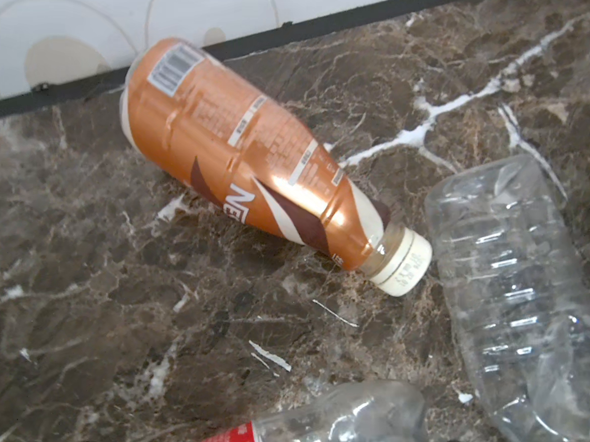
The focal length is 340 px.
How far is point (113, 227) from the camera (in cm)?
20.0
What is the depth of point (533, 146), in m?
0.220
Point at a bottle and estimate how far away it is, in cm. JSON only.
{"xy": [198, 121], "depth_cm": 15.1}
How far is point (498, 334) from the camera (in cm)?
15.1
